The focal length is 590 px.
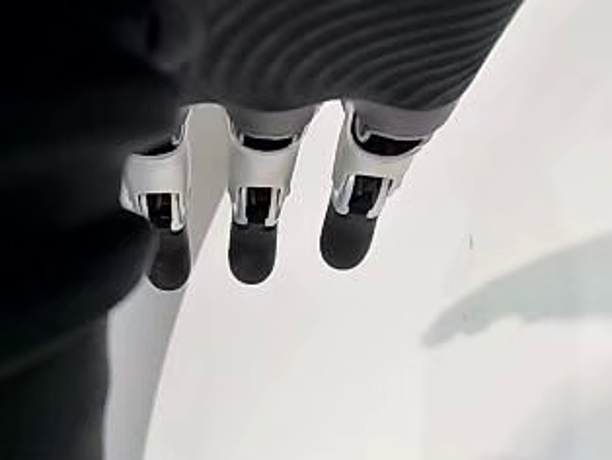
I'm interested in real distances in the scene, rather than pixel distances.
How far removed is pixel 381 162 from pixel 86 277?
0.094 m

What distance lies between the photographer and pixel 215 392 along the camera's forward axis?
439 mm

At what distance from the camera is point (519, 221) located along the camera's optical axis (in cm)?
23.8

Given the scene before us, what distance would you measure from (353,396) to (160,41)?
255 mm

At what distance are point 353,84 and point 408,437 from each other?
195 mm

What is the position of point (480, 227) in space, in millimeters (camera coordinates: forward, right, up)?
(253, 70, 0)

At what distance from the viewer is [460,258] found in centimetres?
25.7

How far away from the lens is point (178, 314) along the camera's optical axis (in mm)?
550

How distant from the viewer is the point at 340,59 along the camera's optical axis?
0.081 meters

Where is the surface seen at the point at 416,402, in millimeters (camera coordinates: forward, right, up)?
(251, 46, -73)

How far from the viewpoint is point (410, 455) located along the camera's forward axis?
0.796ft

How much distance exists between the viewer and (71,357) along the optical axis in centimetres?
5.9

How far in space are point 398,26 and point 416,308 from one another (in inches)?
8.09

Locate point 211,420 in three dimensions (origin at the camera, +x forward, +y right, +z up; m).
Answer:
(0.428, -0.072, -0.144)

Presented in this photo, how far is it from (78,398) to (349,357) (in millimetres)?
246

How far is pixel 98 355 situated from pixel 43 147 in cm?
2.6

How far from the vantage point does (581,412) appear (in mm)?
187

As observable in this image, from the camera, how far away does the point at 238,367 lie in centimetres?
41.4
